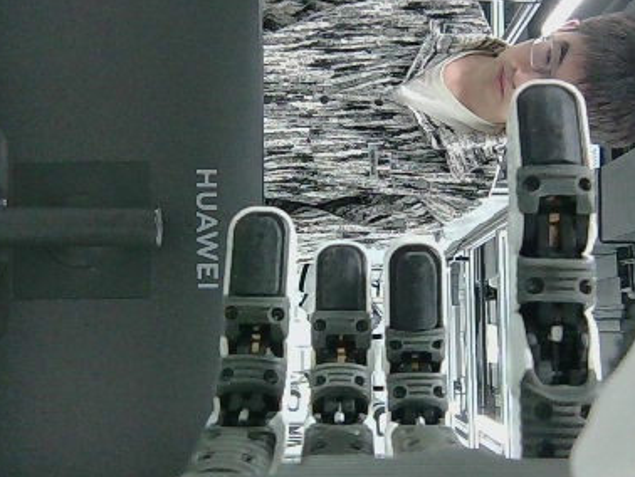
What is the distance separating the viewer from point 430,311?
225 millimetres

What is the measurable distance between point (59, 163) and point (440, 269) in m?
0.55

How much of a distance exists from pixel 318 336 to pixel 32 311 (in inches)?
20.37

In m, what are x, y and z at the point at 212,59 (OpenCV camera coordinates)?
(-0.093, -0.159, 0.703)

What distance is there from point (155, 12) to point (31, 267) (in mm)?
252

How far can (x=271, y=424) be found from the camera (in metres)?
0.19

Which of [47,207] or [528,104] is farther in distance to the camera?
[47,207]

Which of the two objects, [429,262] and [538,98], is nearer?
[538,98]

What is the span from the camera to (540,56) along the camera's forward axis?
129.0cm

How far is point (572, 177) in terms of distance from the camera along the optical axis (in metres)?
0.18

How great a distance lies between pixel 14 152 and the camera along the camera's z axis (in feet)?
2.31

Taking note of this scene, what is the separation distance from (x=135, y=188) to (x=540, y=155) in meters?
0.56

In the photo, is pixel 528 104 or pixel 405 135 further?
pixel 405 135

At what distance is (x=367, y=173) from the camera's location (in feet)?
4.85

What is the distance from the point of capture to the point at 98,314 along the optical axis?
27.36 inches

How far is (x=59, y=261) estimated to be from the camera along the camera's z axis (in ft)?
2.29

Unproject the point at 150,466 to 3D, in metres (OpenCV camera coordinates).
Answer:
(-0.145, 0.199, 0.685)
